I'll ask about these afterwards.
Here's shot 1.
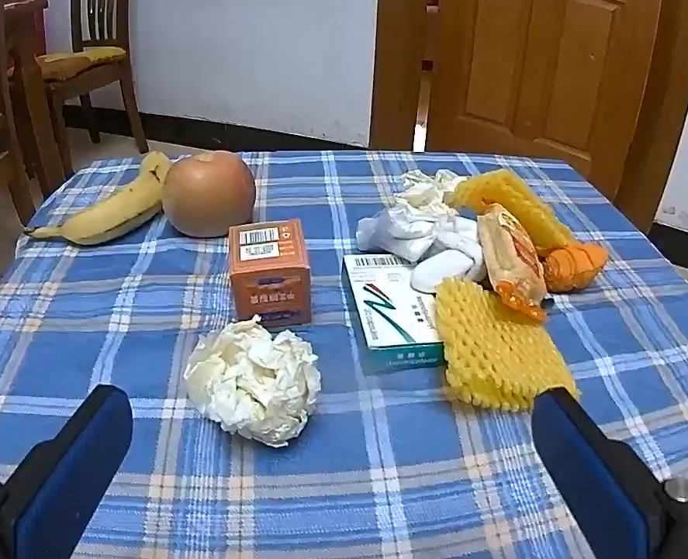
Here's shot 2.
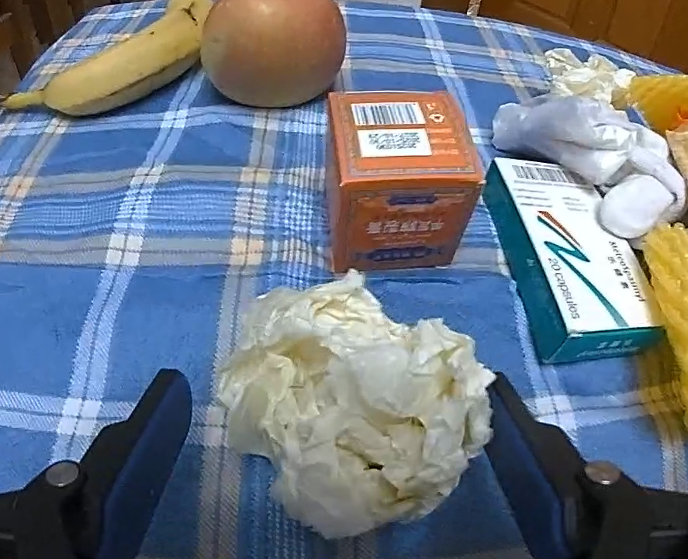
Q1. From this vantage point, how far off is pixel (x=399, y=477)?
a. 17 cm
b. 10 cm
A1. b. 10 cm

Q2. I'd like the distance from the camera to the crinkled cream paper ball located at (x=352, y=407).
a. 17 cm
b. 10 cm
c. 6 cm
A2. b. 10 cm

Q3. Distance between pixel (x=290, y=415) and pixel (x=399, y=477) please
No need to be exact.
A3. 3 cm

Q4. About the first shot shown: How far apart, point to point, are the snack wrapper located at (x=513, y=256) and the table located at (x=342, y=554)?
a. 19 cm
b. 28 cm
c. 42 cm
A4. a. 19 cm

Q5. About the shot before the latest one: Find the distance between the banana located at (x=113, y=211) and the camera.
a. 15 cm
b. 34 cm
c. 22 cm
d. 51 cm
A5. b. 34 cm

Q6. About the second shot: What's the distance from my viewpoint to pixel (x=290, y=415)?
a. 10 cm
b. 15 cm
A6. a. 10 cm

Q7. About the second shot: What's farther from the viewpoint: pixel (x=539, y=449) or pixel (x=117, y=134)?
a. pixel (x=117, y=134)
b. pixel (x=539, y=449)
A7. a. pixel (x=117, y=134)

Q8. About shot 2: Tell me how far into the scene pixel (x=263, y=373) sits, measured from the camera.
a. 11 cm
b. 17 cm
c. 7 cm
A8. a. 11 cm

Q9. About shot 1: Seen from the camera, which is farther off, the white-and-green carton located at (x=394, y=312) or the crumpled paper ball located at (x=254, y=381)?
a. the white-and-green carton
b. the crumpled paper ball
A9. a. the white-and-green carton

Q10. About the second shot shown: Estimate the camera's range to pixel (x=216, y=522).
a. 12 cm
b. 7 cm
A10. a. 12 cm

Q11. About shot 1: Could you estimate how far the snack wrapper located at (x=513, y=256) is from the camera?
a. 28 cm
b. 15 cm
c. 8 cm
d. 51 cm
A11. a. 28 cm

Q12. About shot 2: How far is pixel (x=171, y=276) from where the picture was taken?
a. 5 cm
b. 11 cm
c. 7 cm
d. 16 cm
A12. d. 16 cm

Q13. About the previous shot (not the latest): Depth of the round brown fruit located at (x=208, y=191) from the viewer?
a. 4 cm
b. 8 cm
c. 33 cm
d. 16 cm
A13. c. 33 cm

